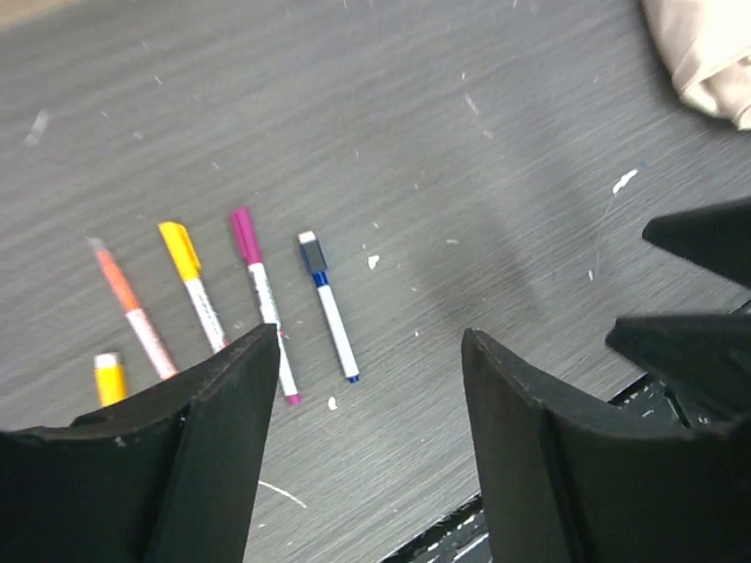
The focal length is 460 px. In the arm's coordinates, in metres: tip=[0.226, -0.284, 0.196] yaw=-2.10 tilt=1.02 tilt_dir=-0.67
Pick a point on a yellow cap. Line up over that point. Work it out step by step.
Yellow cap: at (176, 235)
Going straight down, the gripper lands at: (314, 337)
Error right in the image: about -0.094 m
Error up in the image: about 0.067 m
Image right, in the arm's axes = (cos(yaw), sin(yaw)) = (cos(-2.10), sin(-2.10)) = (-0.505, -0.863)
Image up, in the arm's axes = (-sin(yaw), cos(yaw)) = (0.863, -0.505)
Move = error right * image right + error up * image up = -0.094 * (-0.505, -0.863) + 0.067 * (0.863, -0.505) = (0.105, 0.047) m
New position = tip + move = (0.226, -0.284) + (0.105, 0.047) = (0.331, -0.237) m
Distance to move = sqrt(0.105^2 + 0.047^2) = 0.115 m
Already lined up (within 0.02 m)? 0.115 >= 0.02, so no
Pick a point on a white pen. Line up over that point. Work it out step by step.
White pen: at (311, 251)
Going straight down, the gripper lands at: (314, 337)
Error right in the image: about -0.004 m
Error up in the image: about 0.060 m
Image right, in the arm's axes = (cos(yaw), sin(yaw)) = (cos(-2.10), sin(-2.10)) = (-0.505, -0.863)
Image up, in the arm's axes = (-sin(yaw), cos(yaw)) = (0.863, -0.505)
Move = error right * image right + error up * image up = -0.004 * (-0.505, -0.863) + 0.060 * (0.863, -0.505) = (0.054, -0.027) m
New position = tip + move = (0.226, -0.284) + (0.054, -0.027) = (0.280, -0.311) m
Distance to move = sqrt(0.054^2 + (-0.027)^2) = 0.060 m
Already lined up (within 0.02 m)? 0.060 >= 0.02, so no
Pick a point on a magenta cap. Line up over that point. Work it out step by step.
Magenta cap: at (241, 217)
Going straight down, the gripper lands at: (314, 337)
Error right in the image: about -0.052 m
Error up in the image: about 0.082 m
Image right, in the arm's axes = (cos(yaw), sin(yaw)) = (cos(-2.10), sin(-2.10)) = (-0.505, -0.863)
Image up, in the arm's axes = (-sin(yaw), cos(yaw)) = (0.863, -0.505)
Move = error right * image right + error up * image up = -0.052 * (-0.505, -0.863) + 0.082 * (0.863, -0.505) = (0.097, 0.003) m
New position = tip + move = (0.226, -0.284) + (0.097, 0.003) = (0.323, -0.281) m
Distance to move = sqrt(0.097^2 + 0.003^2) = 0.097 m
Already lined up (within 0.02 m)? 0.097 >= 0.02, so no
